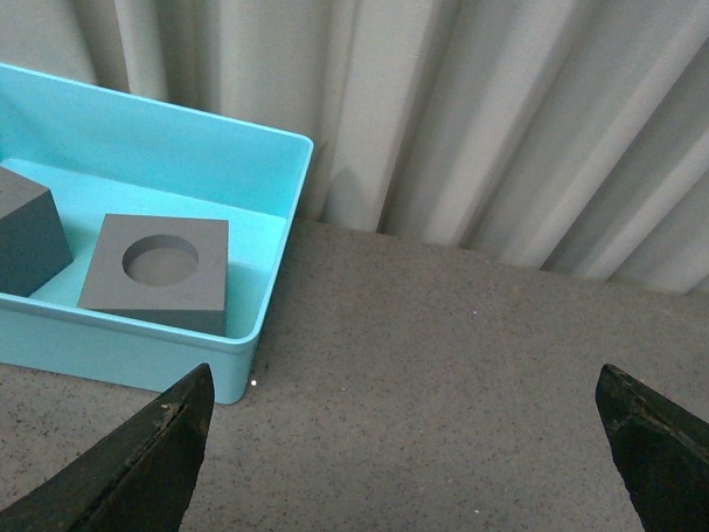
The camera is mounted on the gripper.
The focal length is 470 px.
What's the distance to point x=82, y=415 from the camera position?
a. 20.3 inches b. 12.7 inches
b.
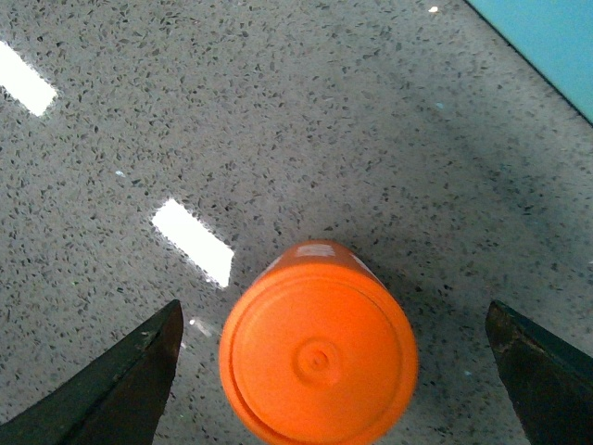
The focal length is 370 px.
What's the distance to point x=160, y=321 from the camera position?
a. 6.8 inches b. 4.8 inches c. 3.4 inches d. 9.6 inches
c.
